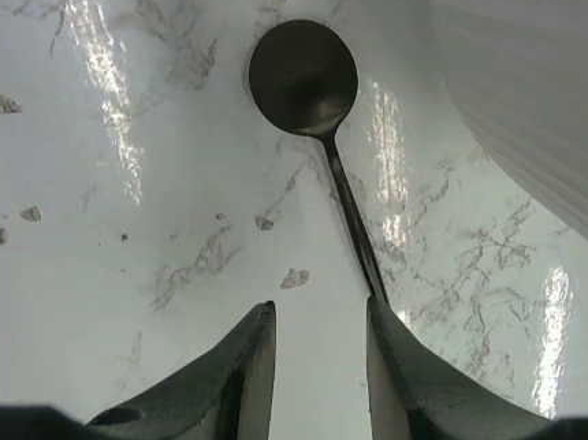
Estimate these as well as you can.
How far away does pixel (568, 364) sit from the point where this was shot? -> 23.3cm.
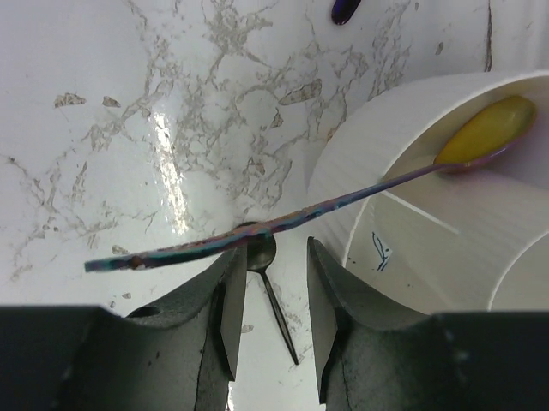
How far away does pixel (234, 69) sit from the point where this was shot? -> 18.5cm.
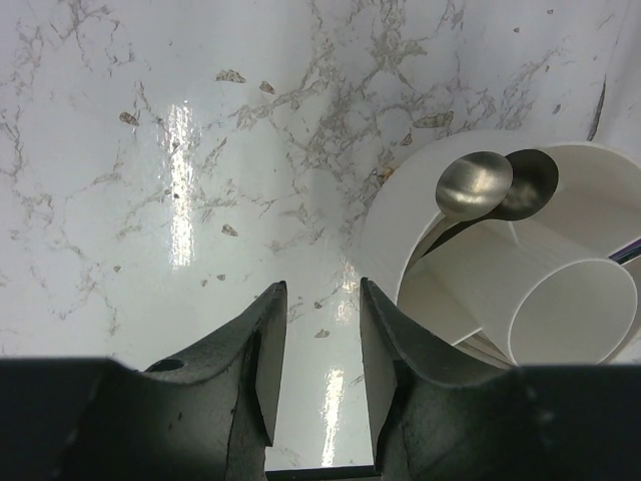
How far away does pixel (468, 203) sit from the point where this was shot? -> 15.9cm.
